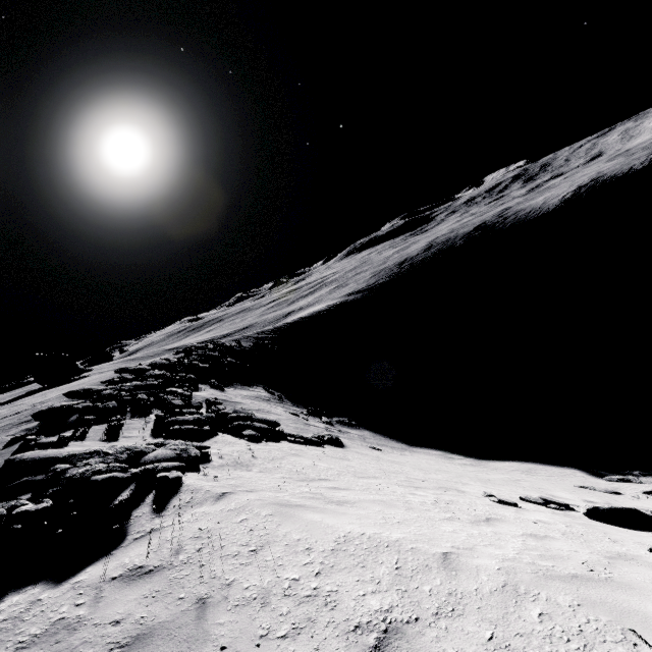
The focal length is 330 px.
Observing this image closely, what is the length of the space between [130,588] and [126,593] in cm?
8

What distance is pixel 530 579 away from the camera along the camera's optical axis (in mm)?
3781

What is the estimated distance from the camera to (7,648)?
3.45 meters

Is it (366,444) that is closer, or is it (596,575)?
(596,575)

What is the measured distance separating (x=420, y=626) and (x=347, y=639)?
748 mm

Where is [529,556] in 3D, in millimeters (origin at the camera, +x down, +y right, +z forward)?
(3271, 2881, 4621)

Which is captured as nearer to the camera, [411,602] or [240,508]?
[411,602]

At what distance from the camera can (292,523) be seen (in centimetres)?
526

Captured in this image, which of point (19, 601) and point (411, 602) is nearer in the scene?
point (411, 602)

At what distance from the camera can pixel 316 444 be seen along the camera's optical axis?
15930 millimetres

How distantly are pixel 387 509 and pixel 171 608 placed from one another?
4.25 metres

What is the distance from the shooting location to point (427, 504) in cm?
761

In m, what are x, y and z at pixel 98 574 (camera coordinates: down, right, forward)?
(3.39, -3.11, 4.46)

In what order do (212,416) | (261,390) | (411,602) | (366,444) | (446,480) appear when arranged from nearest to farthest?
(411,602) → (446,480) → (212,416) → (366,444) → (261,390)

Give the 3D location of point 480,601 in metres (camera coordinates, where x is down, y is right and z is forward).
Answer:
(2.99, 1.68, 3.54)

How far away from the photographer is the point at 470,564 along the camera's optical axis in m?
4.07

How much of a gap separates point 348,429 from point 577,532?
16.5 meters

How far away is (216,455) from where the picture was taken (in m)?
10.0

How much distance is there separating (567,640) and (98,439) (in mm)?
13643

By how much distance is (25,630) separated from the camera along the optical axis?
12.0 ft

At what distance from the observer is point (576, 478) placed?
58.9ft

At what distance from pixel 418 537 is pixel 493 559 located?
40.9 inches

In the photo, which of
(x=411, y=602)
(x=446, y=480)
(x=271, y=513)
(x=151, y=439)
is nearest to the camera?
(x=411, y=602)
